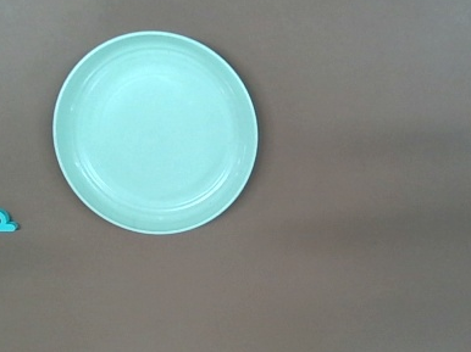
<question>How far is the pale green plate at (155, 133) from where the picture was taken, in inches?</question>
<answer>18.8 in</answer>
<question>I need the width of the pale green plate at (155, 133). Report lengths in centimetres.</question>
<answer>19.9 cm</answer>
